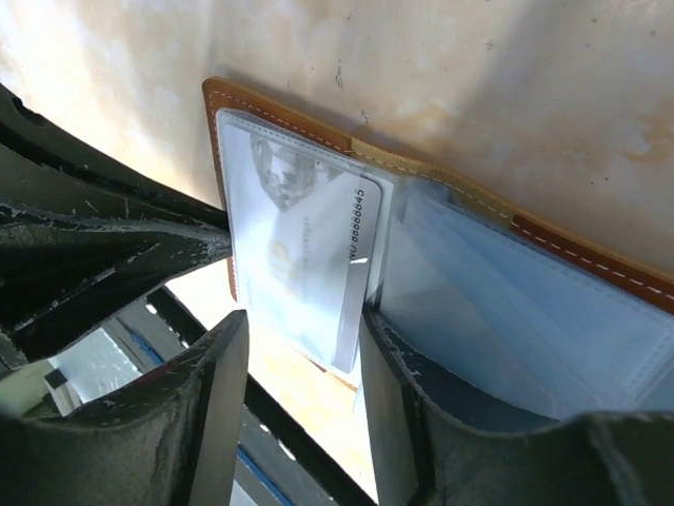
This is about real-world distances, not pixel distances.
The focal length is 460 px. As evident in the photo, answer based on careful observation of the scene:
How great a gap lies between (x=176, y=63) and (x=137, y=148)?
0.061 m

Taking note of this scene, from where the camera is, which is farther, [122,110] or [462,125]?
[122,110]

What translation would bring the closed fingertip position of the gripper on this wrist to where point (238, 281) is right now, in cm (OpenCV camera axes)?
(-2.8, -1.0, 2.9)

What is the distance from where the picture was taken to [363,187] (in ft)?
0.377

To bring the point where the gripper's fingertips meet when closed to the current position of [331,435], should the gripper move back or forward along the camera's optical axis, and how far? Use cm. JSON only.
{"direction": "forward", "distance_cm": 7.3}

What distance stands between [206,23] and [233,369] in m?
0.102

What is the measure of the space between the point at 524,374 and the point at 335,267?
5.9 cm

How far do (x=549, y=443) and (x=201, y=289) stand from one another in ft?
0.704

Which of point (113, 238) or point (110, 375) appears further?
point (110, 375)

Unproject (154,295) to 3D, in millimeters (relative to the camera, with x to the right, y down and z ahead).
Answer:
(-118, 28, 289)

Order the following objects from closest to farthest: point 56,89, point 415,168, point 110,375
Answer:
point 415,168
point 56,89
point 110,375

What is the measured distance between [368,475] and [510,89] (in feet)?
0.618

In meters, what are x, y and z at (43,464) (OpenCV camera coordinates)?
(-0.025, 0.018, 0.037)

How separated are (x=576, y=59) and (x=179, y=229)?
0.114m

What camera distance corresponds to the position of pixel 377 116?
11.4 centimetres

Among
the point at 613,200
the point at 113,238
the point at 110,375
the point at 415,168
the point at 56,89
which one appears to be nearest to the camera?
the point at 613,200

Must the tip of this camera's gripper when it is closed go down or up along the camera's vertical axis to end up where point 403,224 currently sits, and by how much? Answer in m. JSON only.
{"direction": "up", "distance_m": 0.029}

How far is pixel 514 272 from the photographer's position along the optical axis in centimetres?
9.9

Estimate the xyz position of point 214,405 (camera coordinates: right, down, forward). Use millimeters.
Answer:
(-24, 29, 86)

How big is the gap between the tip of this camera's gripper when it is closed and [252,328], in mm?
76

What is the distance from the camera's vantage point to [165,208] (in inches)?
5.57

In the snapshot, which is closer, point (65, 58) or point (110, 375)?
point (65, 58)

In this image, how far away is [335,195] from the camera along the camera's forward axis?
12.1 cm

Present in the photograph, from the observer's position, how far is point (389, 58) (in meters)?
0.105

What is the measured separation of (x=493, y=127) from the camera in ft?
0.320

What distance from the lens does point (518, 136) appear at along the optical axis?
9.6cm

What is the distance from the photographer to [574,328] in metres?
0.096
